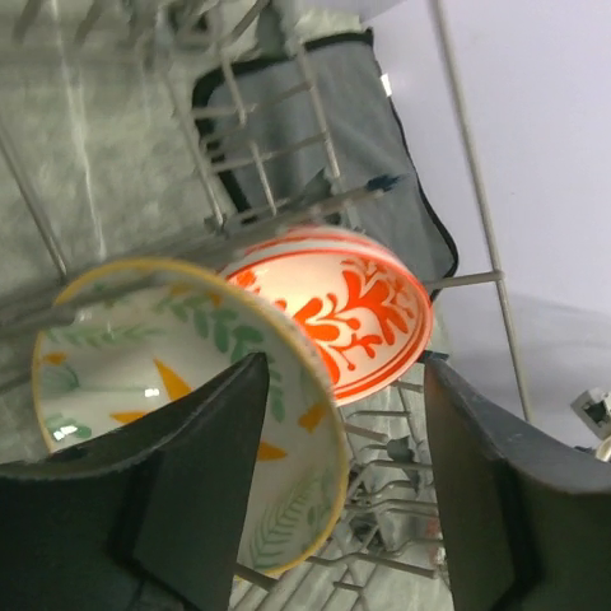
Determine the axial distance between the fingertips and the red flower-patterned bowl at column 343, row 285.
9.5 centimetres
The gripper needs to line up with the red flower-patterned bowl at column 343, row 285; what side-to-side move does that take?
0.7 centimetres left
